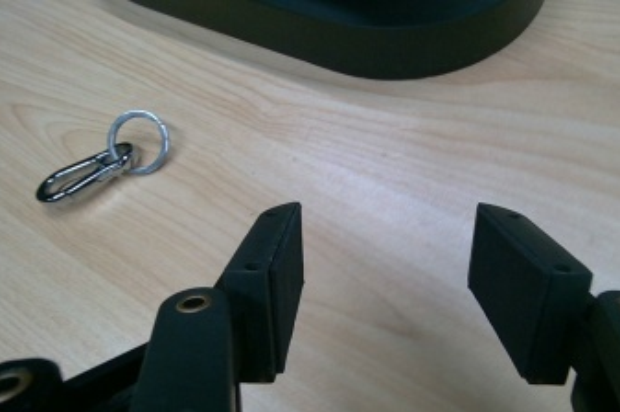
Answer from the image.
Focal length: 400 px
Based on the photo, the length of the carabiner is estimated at five centimetres.
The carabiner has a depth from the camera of eighteen centimetres.
